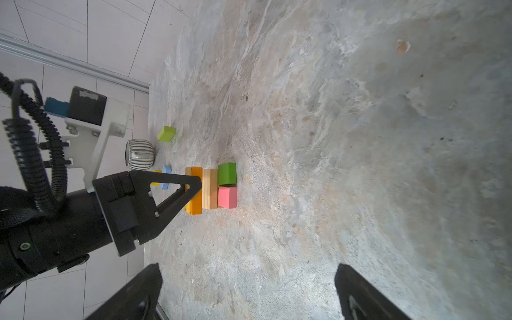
The estimated width of the pink cube at pixel column 227, row 197 is three centimetres.
A straight line from the wood block tower at pixel column 211, row 188 to the green cube at pixel column 227, row 173 would be four centimetres long.
The z-distance from the camera to the green cube at pixel column 227, row 173 is twenty-seven centimetres.
The wood block tower lies at roughly twenty-eight centimetres from the camera.
